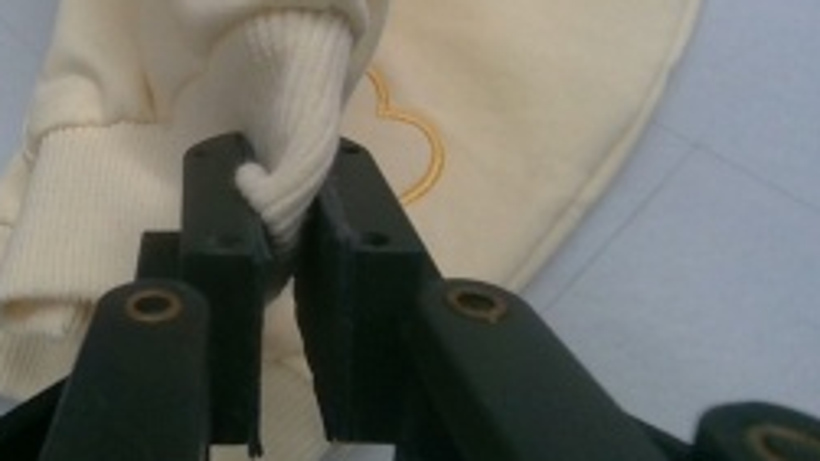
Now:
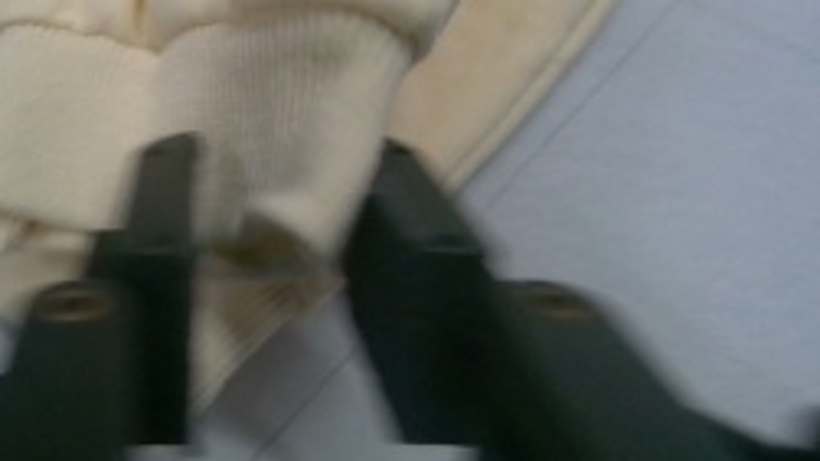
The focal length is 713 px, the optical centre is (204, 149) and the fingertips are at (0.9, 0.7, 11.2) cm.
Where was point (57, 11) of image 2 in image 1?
[82, 112]
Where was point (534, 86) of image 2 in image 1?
[556, 229]
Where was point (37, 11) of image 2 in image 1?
[67, 116]
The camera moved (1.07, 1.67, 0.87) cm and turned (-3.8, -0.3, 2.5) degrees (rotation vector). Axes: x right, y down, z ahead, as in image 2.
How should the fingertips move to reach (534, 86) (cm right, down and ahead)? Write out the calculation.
Same point in image 1: (556, 229)
Lens distortion: small
Without the rotation = (556, 229) rotated by (3.8, 0.3, -2.5) degrees = (561, 166)
Shift in y = 166 - 86 = 80 px
Pixels from centre = 166 - 149 = 17 px
Depth = (focal length · move down - pixels from centre · move ahead) / shift = (713 · 1.67 - 17 · 0.87) / 80 = (1190.71 - 14.79) / 80 = 1175.92 / 80 = 14.7 cm
Right of the camera = (x - centre x) · depth / focal length = (534 - 204) · 14.7 / 713 = 6.8 cm
Down from the camera = (y - centre y) · depth / focal length = (86 - 149) · 14.7 / 713 = -1.3 cm
From the fingertips = (right, down, depth) - fingertips = (6.8, -1.3, 14.7) - (0.9, 0.7, 11.2) = (5.9, -2.0, 3.5) cm
Between the fingers? no
